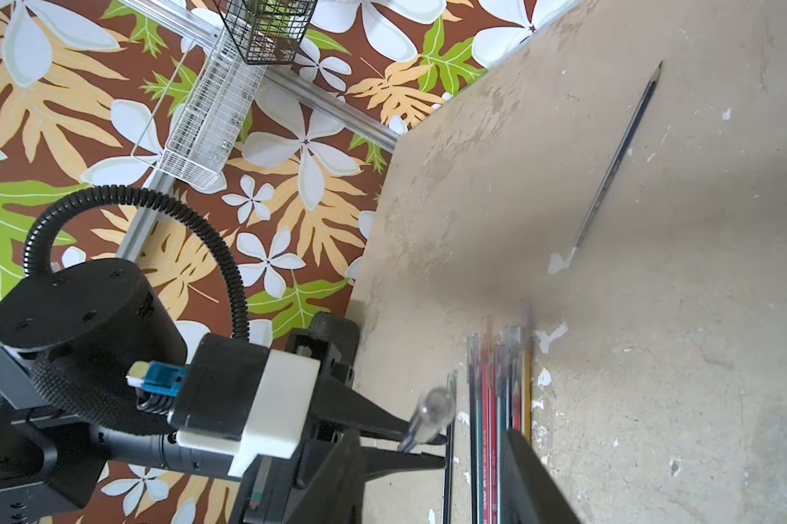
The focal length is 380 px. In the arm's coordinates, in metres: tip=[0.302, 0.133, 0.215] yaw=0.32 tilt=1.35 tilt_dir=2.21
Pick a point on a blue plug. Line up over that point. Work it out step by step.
Blue plug: pixel (159, 379)
Going straight down, the gripper lands at: (774, 523)
Offset right in the image: about -0.093 m
Offset up in the image: about 0.032 m
Image right, in the arm's axes = (cos(yaw), sin(yaw)) = (cos(0.32), sin(0.32)) = (0.949, 0.315)
Image up, in the arm's axes = (-sin(yaw), cos(yaw)) = (-0.315, 0.949)
Move = offset right * image right + offset up * image up = -0.093 * (0.949, 0.315) + 0.032 * (-0.315, 0.949) = (-0.098, 0.001) m
New position = tip + move = (0.302, 0.133) + (-0.098, 0.001) = (0.204, 0.134) m
Distance to move = sqrt((-0.098)^2 + 0.001^2) = 0.098 m
Lined up before moving (within 0.02 m)? 0.098 >= 0.02, so no
